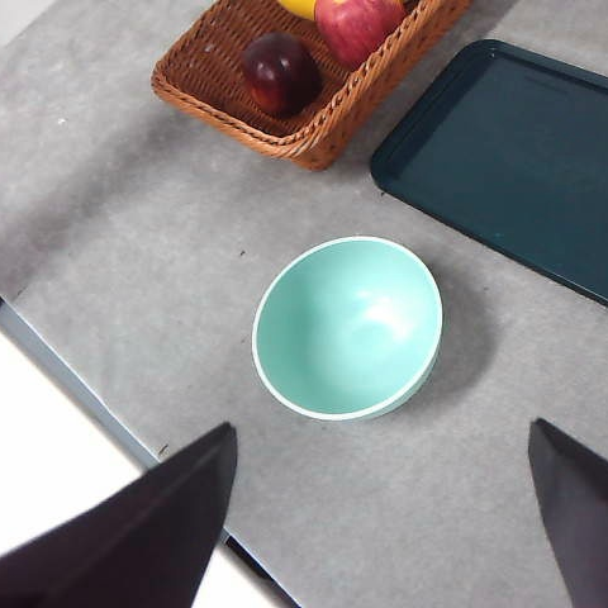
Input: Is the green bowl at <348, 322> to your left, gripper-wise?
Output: Yes
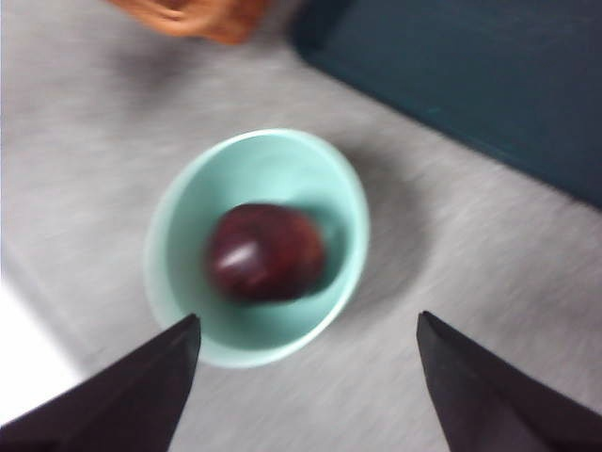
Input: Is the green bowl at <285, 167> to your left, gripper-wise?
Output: Yes
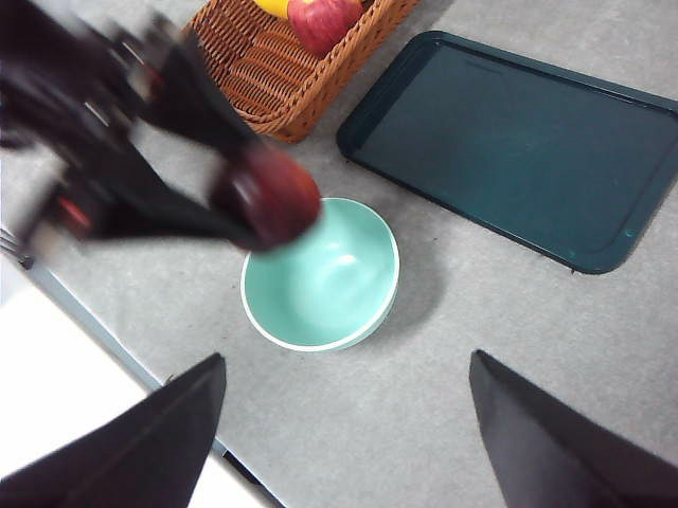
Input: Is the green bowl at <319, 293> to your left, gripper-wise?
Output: Yes
